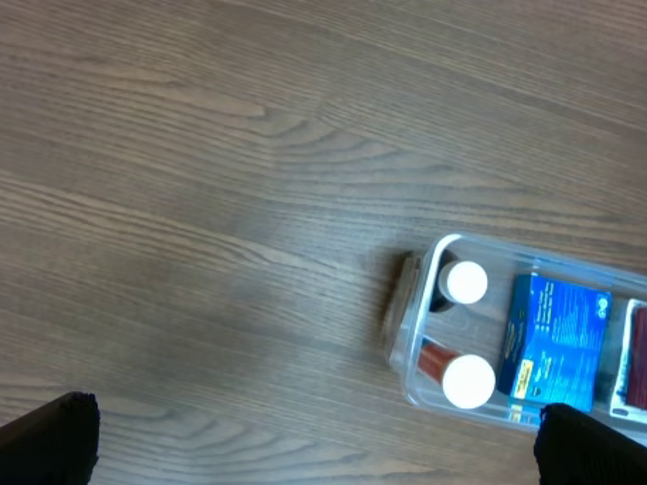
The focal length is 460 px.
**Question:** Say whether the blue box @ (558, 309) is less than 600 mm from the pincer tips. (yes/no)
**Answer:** Yes

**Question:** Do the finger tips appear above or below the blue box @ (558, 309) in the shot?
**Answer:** Below

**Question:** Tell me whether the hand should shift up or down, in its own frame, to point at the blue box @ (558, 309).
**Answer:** Down

